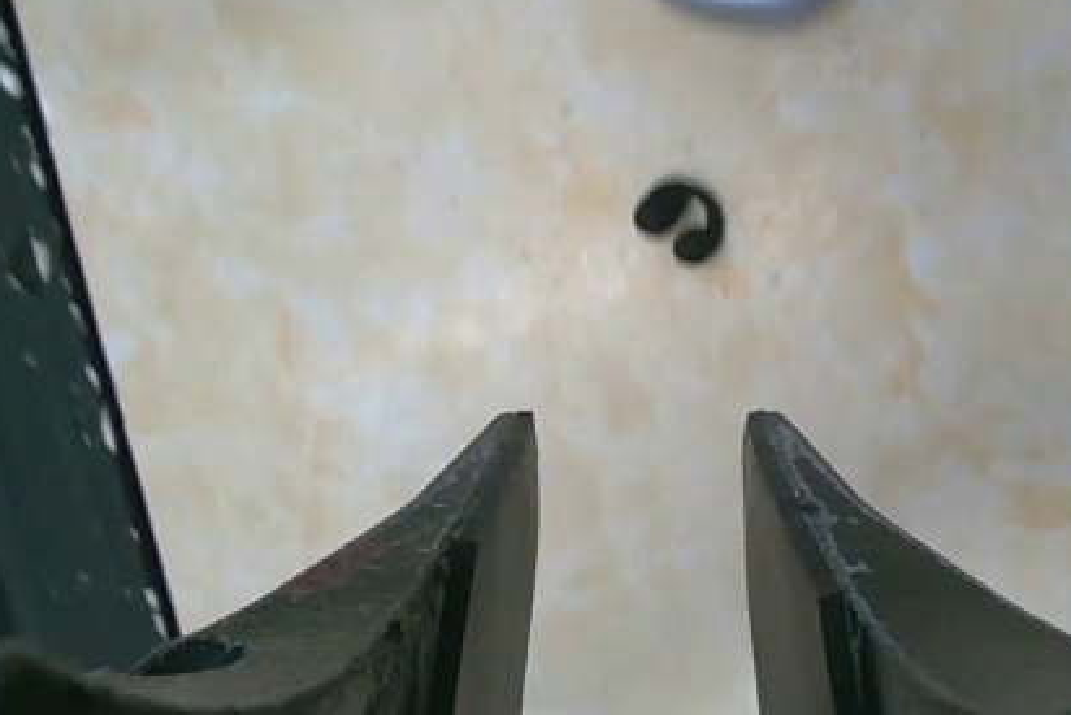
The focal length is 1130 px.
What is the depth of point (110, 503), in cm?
37.5
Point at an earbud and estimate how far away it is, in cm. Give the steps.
Pixel: (658, 211)
Endpoints: (650, 192), (720, 246)
Apparent span = √((720 - 650)² + (246 - 192)²) = 88 px
Physical span ≈ 2.6 cm
Distance from the camera = focal length · physical span / apparent span = 1130 · 2.6 / 88 = 33.4 cm
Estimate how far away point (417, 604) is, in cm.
8.6
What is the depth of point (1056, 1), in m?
0.323
